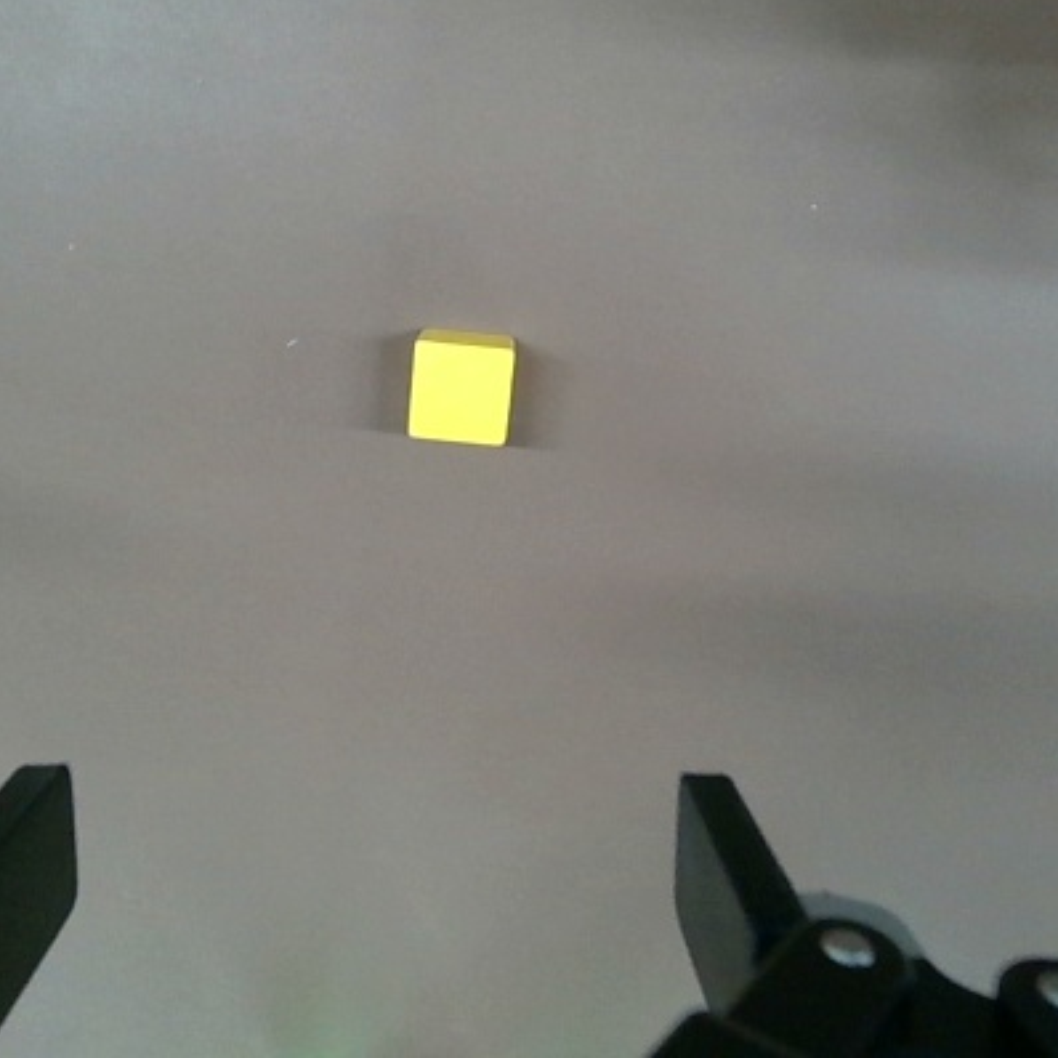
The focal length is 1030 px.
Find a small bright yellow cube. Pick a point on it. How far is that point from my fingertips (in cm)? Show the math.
Where the fingertips would meet: pixel (385, 798), depth: about 16.4 cm
Small bright yellow cube: pixel (461, 368), depth: about 51.2 cm
Forward = object depth - fingertip depth = 51.2 - 16.4 = 34.8 cm
Right of the fingertips: about 1.5 cm
Down from the fingertips: about -8.8 cm
Total distance = sqrt(forward^2 + right^2 + down^2) = sqrt(34.8^2 + 1.5^2 + (-8.8)^2) = 35.9 cm
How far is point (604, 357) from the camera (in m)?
0.55
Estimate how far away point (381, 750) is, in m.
0.61
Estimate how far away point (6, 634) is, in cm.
61.2
